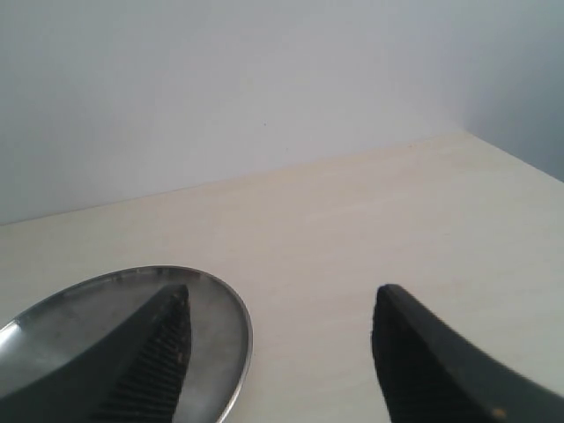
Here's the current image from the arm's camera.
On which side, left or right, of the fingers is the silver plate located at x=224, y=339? left
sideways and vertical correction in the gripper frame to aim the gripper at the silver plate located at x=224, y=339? left by 5.0 cm, down by 18.6 cm
